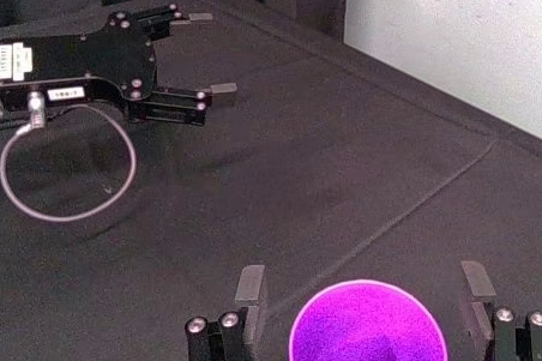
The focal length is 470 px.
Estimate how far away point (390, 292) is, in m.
0.23
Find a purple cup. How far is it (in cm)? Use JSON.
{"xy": [360, 328], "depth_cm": 23.7}
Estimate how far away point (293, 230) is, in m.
0.36
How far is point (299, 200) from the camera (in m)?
0.39
